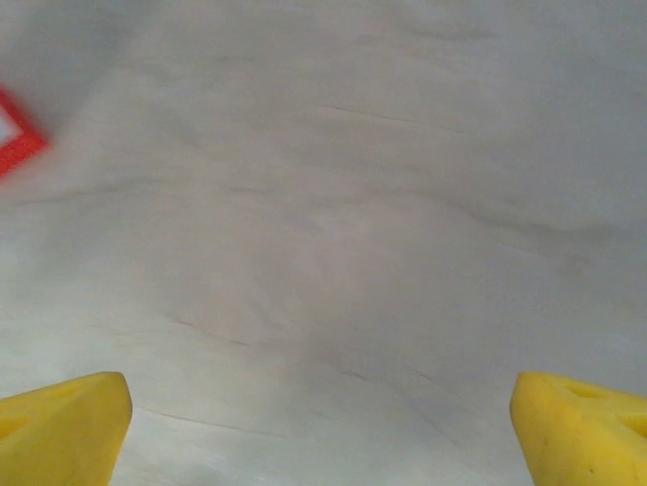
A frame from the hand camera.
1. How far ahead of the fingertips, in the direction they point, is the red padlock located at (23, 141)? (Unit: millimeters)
around 148 millimeters
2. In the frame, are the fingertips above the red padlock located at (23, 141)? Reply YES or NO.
NO
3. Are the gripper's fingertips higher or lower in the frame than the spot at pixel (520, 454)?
higher
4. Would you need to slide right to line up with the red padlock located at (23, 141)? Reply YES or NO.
NO
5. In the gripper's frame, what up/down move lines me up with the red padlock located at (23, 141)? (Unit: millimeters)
up 29 millimeters
